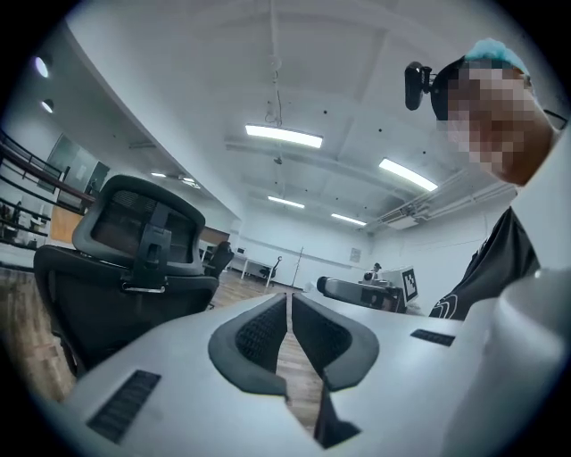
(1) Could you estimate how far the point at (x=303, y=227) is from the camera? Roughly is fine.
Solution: About 5.5 metres
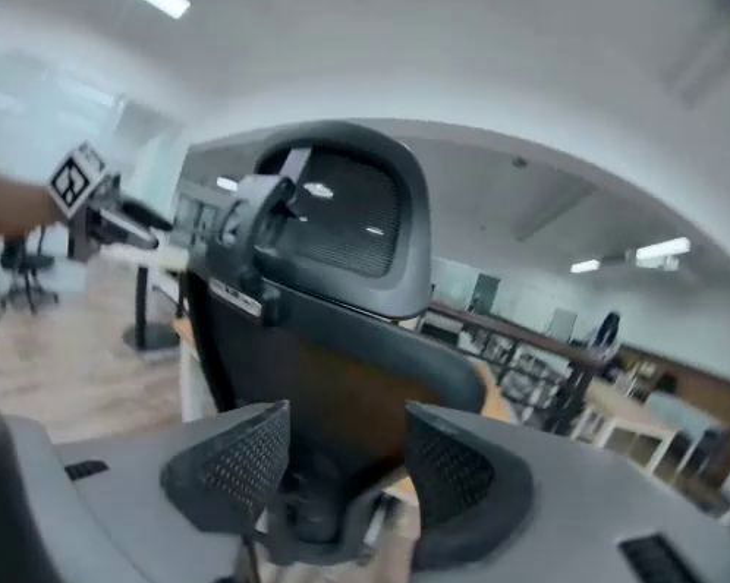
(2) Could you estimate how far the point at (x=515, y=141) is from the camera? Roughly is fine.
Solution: About 1.2 metres
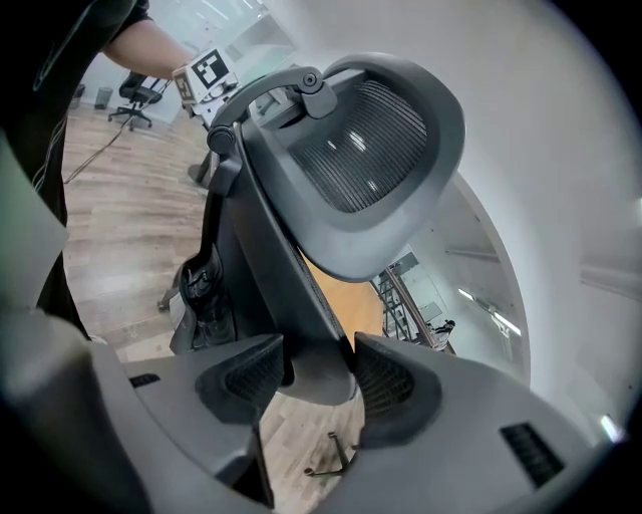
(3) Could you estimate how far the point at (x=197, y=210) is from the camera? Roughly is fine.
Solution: About 1.3 metres
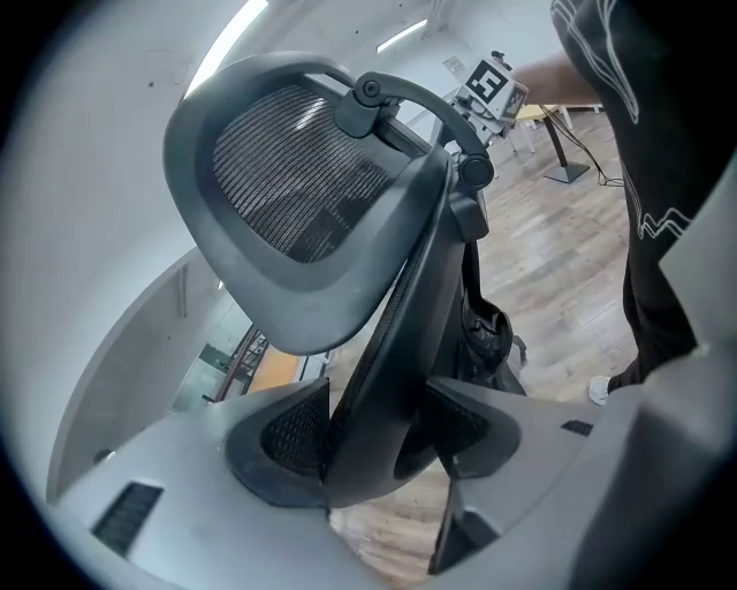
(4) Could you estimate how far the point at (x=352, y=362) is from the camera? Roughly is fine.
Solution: About 1.9 metres
